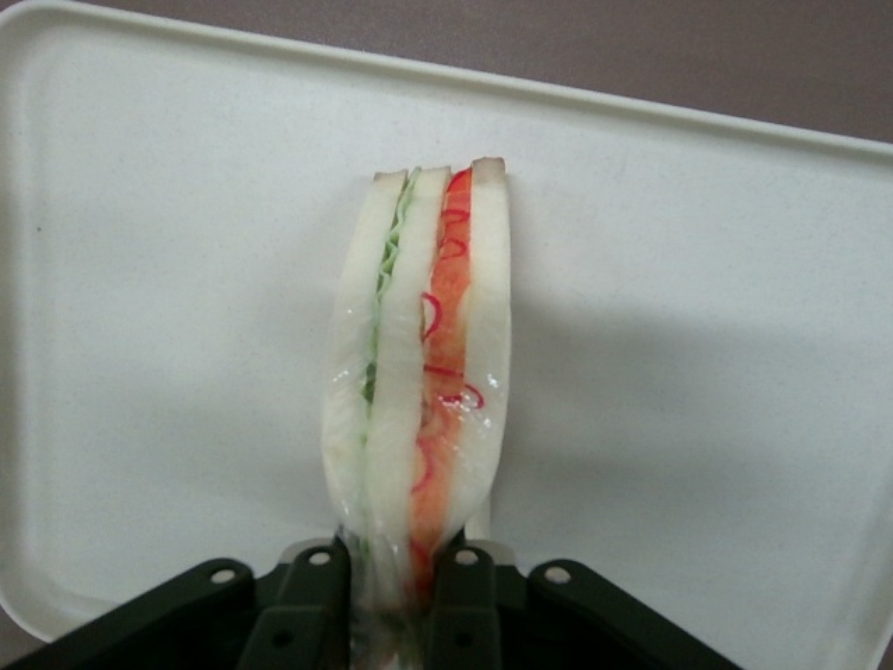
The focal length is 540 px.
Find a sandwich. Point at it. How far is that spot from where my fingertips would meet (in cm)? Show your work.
Where the fingertips would meet: pixel (410, 515), depth ~ 16.3 cm
Sandwich: pixel (420, 363), depth ~ 13.0 cm
Ahead = object depth - fingertip depth = 13.0 - 16.3 = -3.3 cm
Right of the fingertips ~ 0.5 cm
Down from the fingertips ~ -4.7 cm
Distance = sqrt(ahead**2 + right**2 + down**2) = sqrt((-3.3)**2 + 0.5**2 + (-4.7)**2) = 5.8 cm
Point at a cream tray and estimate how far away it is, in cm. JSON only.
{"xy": [726, 321], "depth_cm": 20.3}
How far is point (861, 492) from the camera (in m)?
0.214
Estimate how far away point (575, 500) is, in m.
0.224
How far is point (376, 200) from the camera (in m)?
0.168
